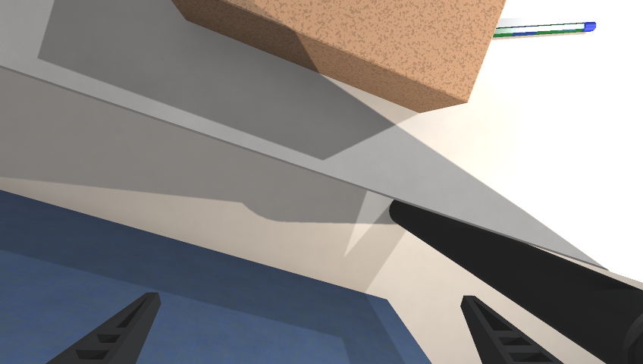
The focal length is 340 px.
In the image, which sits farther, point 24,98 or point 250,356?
point 24,98

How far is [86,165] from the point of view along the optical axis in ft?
2.999

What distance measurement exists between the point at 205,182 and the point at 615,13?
89.2 cm

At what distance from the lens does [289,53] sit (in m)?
0.256

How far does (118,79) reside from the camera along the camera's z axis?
10.48 inches

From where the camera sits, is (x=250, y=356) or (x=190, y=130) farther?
(x=250, y=356)

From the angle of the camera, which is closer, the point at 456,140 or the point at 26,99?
the point at 456,140

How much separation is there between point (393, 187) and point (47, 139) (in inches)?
38.93

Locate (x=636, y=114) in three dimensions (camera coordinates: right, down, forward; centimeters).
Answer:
(30.1, -6.4, 32.6)

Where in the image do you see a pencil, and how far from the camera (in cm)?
(544, 29), 29.7 cm

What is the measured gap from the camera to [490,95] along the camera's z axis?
1.002 ft

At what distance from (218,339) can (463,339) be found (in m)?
0.866

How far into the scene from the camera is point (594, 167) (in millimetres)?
326

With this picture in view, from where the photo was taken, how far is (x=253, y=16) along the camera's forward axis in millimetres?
204

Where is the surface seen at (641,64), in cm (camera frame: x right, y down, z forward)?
(30.0, -11.0, 32.0)

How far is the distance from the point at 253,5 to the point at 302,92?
0.305 feet

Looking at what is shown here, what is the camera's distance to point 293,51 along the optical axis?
24.9 cm

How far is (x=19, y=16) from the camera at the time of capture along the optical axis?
25.3 cm
